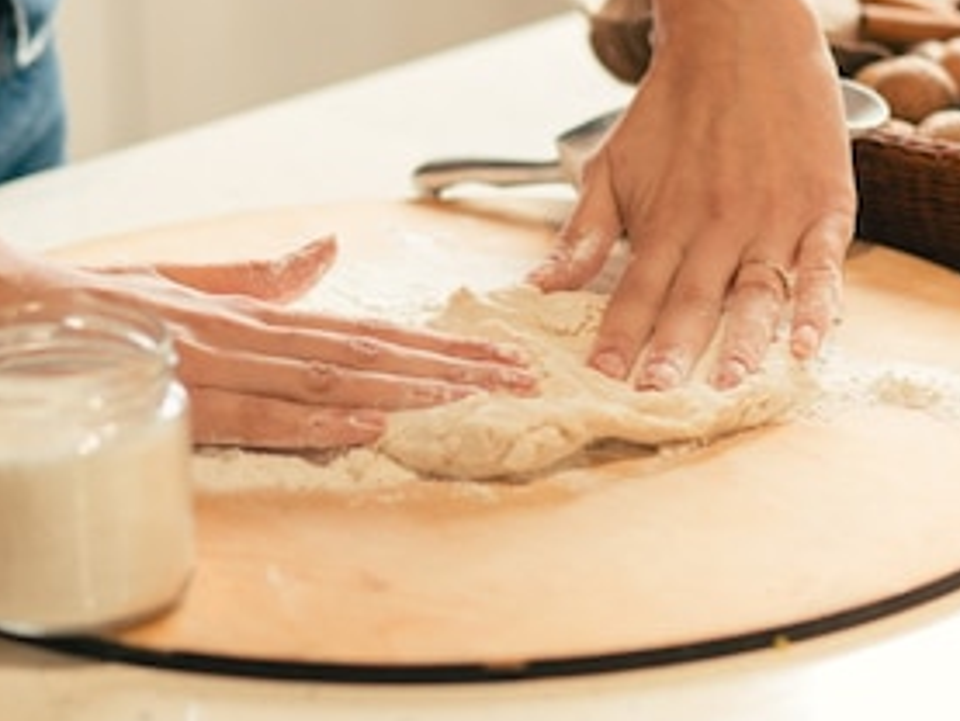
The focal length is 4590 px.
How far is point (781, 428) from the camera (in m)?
1.620
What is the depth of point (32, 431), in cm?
143.6
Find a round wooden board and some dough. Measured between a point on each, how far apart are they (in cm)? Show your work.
Round wooden board: pixel (580, 525), depth ~ 154.2 cm
Dough: pixel (573, 396), depth ~ 161.2 cm
Gap across the image ~ 4.2 cm
Depth gap = 161.2 - 154.2 = 7.0 cm
Total distance = sqrt(gap across the image**2 + depth gap**2) = sqrt(4.2**2 + 7.0**2) = 8.2 cm
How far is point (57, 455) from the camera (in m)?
1.426
